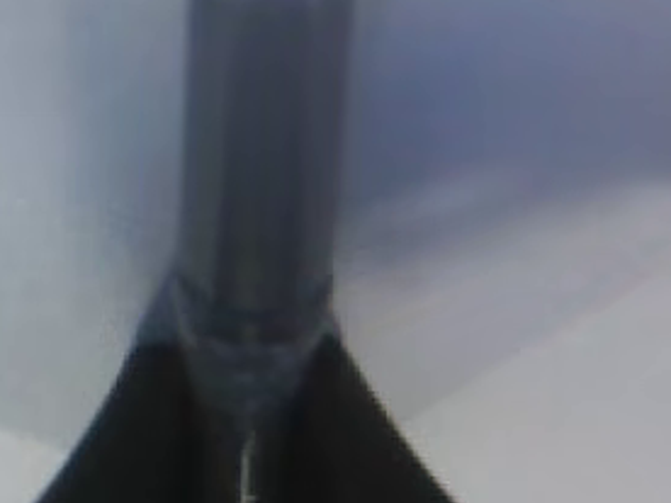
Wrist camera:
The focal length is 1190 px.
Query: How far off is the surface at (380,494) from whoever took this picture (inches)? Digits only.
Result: 3.6
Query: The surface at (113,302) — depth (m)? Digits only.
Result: 0.117
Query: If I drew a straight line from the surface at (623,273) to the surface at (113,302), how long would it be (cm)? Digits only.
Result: 5.0
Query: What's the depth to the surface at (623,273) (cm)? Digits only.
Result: 12.2
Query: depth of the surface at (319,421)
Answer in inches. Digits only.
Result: 4.0
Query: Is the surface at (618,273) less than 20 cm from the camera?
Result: yep
